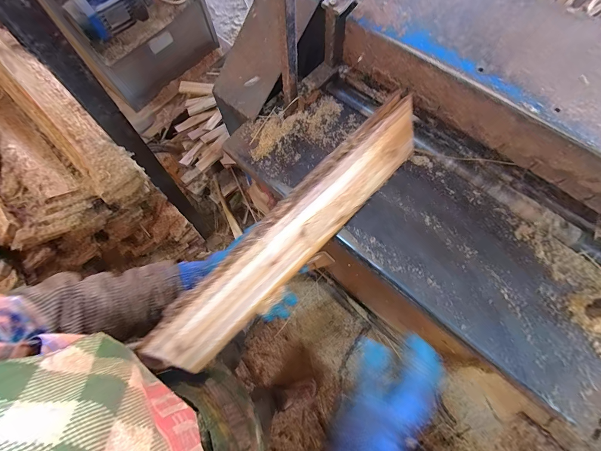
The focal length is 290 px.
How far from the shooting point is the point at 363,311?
3.717ft

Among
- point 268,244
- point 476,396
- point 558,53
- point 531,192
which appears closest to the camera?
point 268,244

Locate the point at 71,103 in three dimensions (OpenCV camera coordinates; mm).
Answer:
(-518, -275, 652)

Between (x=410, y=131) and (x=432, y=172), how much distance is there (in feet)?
0.279

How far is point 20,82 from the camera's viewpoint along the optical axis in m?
0.663

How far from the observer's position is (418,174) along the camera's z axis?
1.693ft

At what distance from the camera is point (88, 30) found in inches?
40.78

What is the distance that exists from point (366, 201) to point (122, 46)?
4.772 feet

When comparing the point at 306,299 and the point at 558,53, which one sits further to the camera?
the point at 306,299

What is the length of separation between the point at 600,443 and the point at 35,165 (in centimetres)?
196.9

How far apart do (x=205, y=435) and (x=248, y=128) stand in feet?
1.644

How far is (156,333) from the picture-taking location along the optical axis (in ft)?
1.097

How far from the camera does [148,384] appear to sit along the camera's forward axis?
27.2 cm

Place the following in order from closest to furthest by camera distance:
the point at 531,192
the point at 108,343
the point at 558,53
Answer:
the point at 108,343, the point at 558,53, the point at 531,192

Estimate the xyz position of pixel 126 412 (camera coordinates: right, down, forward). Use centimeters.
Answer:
(-13.0, 14.0, 21.7)

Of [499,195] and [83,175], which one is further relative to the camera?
[83,175]

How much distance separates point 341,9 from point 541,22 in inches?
12.40

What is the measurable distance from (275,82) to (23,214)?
1.773ft

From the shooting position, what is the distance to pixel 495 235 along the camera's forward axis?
47.7cm

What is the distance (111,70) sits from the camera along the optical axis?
1387 millimetres

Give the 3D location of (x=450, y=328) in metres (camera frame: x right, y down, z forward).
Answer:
(0.226, 0.154, 0.434)

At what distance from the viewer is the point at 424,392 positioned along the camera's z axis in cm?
113.1

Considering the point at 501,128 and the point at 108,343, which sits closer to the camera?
the point at 108,343
